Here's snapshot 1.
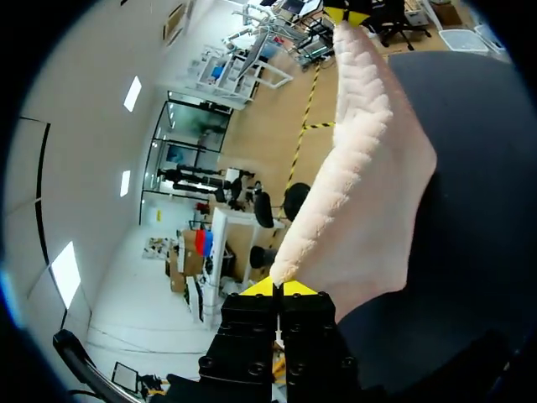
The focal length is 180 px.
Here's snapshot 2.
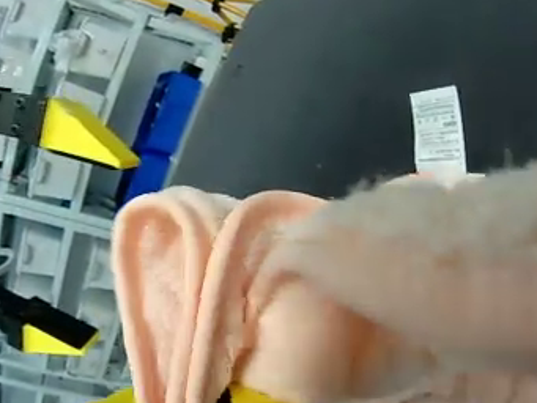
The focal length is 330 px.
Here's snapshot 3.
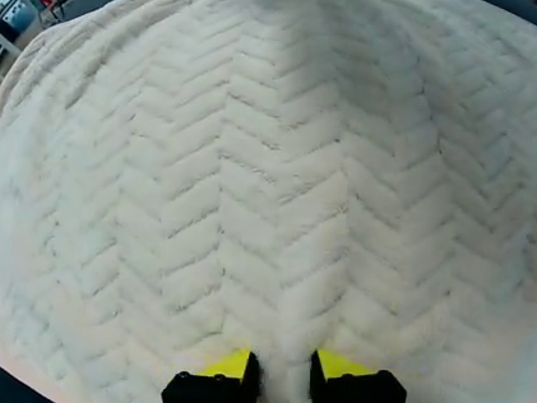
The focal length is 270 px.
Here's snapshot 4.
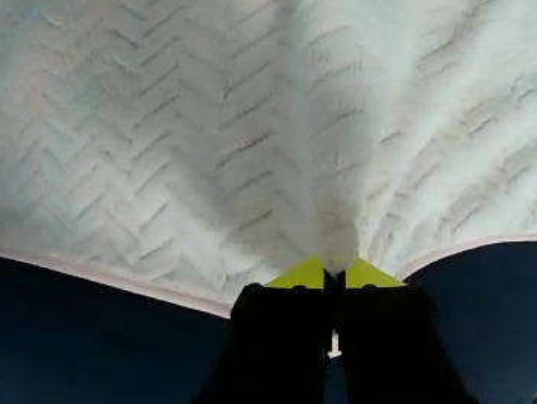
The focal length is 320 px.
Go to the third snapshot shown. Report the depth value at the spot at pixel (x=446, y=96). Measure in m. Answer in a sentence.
Looking through the camera, the spot at pixel (x=446, y=96) is about 0.11m away.

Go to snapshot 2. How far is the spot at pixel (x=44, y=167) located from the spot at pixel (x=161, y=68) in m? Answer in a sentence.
From the spot at pixel (x=44, y=167) to the spot at pixel (x=161, y=68) it is 0.90m.

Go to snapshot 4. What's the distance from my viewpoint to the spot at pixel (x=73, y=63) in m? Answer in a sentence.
Measured from the camera, the spot at pixel (x=73, y=63) is 0.15m away.

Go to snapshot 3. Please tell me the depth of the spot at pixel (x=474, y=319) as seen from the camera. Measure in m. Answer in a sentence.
Looking through the camera, the spot at pixel (x=474, y=319) is about 0.08m away.

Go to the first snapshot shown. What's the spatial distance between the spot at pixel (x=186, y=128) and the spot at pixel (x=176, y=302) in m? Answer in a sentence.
The real-world distance between the spot at pixel (x=186, y=128) and the spot at pixel (x=176, y=302) is approximately 3.70m.

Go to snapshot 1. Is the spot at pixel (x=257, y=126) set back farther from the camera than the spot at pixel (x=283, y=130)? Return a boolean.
True

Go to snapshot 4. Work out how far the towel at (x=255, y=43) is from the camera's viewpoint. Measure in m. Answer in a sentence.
The range from the camera to the towel at (x=255, y=43) is 0.15m.

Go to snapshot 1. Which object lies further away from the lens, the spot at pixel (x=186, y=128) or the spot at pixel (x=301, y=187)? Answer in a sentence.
Between the spot at pixel (x=186, y=128) and the spot at pixel (x=301, y=187), the one lying at greater depth is the spot at pixel (x=186, y=128).

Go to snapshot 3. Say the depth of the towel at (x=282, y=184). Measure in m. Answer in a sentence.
Relative to the camera, the towel at (x=282, y=184) sits at a depth of 0.11m.

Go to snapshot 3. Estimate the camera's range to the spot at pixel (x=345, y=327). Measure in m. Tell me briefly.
The depth of the spot at pixel (x=345, y=327) is 0.09m.

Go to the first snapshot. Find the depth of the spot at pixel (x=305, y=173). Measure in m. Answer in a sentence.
The range from the camera to the spot at pixel (x=305, y=173) is 1.72m.

